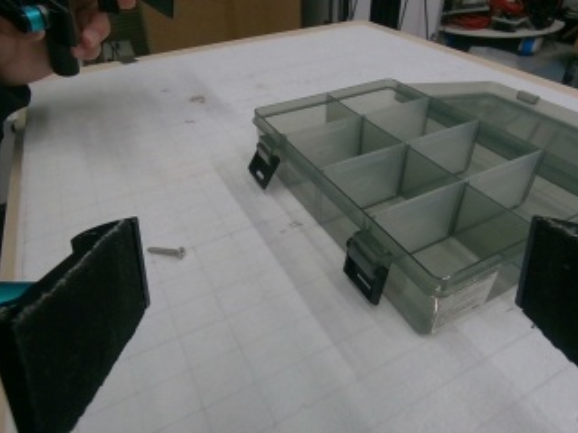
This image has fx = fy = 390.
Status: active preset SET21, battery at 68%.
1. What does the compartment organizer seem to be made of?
Translucent plastic
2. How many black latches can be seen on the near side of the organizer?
There are two black latches on that side.
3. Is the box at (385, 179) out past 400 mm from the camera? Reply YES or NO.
NO
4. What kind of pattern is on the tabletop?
The white tabletop has a faint grid of lines.
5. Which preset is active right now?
The active preset is SET21.
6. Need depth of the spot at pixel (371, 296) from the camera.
191 mm
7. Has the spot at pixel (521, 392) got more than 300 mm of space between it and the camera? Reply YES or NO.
NO
